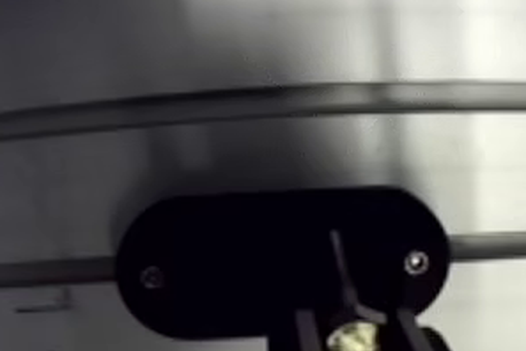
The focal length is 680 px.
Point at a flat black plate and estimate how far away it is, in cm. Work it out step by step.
Location: (231, 259)
Opposite edges: (114, 272), (450, 253)
Apparent size = √((450 − 114)² + (272 − 253)²) = 337 px
True size ≈ 10.5 cm
Depth = focal length × true size / apparent size = 680 × 10.5 / 337 = 21.2 cm
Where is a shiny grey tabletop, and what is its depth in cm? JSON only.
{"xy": [372, 39], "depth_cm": 19.0}
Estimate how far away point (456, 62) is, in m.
0.19
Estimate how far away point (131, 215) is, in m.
0.21
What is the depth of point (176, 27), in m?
0.19
